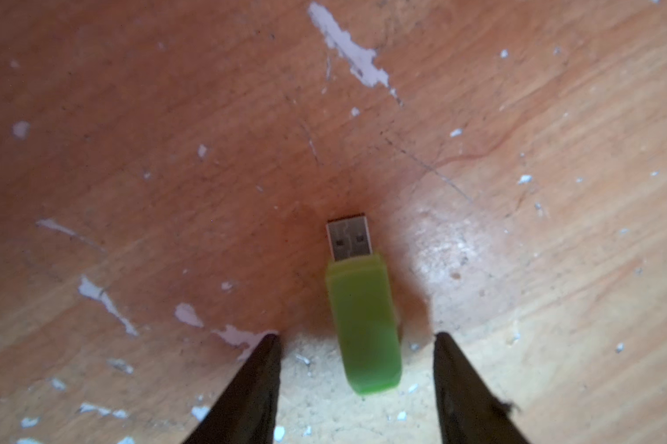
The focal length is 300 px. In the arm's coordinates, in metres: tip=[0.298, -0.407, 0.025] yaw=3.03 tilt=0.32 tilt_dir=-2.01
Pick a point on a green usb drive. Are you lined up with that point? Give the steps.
Green usb drive: at (356, 273)
Going straight down, the gripper lands at: (357, 348)
Gap right in the picture ≈ -0.001 m
Gap up in the picture ≈ 0.027 m
Picture right, in the arm's axes = (cos(yaw), sin(yaw)) = (cos(3.03), sin(3.03)) = (-0.994, 0.111)
Picture up, in the arm's axes = (-sin(yaw), cos(yaw)) = (-0.111, -0.994)
Move = gap right × picture right + gap up × picture up = -0.001 × (-0.994, 0.111) + 0.027 × (-0.111, -0.994) = (-0.002, -0.027) m
Goal = tip + move = (0.298, -0.407) + (-0.002, -0.027) = (0.296, -0.434) m
Distance to move = √((-0.002)² + (-0.027)²) = 0.027 m
Lined up (within 0.02 m)? 0.027 ≥ 0.02, so no
